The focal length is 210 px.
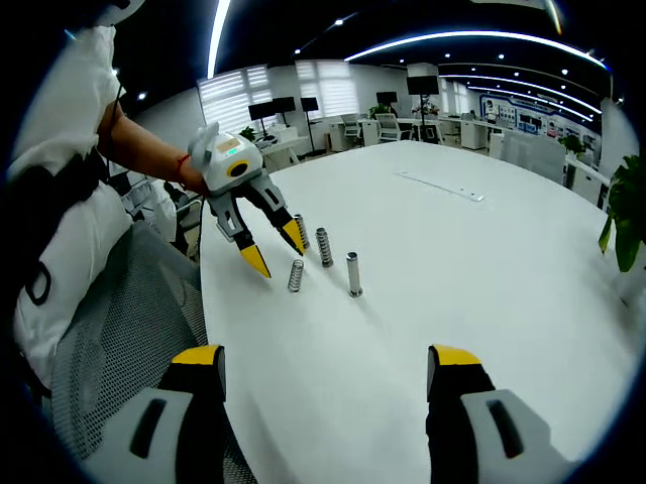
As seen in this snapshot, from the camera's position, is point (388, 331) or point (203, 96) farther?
point (203, 96)

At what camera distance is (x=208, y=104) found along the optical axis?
10.486 feet

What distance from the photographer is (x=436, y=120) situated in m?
3.322

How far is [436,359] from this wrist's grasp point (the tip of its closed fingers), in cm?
6.5

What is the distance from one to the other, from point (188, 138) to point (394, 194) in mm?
4706

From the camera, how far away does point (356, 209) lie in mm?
445

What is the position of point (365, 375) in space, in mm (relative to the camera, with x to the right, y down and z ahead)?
(36, 118, 171)

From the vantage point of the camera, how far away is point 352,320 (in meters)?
0.227

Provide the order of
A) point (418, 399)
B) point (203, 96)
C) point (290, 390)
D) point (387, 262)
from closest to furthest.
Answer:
point (418, 399)
point (290, 390)
point (387, 262)
point (203, 96)

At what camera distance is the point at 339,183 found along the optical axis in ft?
1.987

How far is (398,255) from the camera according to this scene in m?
0.303

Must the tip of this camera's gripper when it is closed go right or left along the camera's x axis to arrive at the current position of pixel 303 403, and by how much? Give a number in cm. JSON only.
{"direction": "left", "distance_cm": 2.6}

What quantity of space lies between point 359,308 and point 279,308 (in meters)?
0.101

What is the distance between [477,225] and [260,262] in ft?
1.242

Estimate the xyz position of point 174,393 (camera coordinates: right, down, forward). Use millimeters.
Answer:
(-61, 57, 53)

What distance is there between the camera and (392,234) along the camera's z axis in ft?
1.143

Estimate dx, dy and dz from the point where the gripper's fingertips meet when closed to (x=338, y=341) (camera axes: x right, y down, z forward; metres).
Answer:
(0.008, 0.034, 0.083)

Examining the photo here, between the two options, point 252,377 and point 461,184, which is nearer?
point 252,377

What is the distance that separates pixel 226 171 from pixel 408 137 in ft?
12.865

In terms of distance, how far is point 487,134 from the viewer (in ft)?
12.675

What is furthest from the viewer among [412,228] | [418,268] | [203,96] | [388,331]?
[203,96]

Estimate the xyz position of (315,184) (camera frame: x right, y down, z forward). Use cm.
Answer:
(-3.7, -20.4, 63.7)

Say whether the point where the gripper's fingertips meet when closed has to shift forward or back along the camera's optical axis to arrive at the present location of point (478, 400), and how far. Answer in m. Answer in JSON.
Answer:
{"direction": "back", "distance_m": 0.080}

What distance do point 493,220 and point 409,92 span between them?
372.2 cm

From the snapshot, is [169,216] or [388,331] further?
[169,216]

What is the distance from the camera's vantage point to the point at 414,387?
5.90 inches

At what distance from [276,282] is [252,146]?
0.616 ft
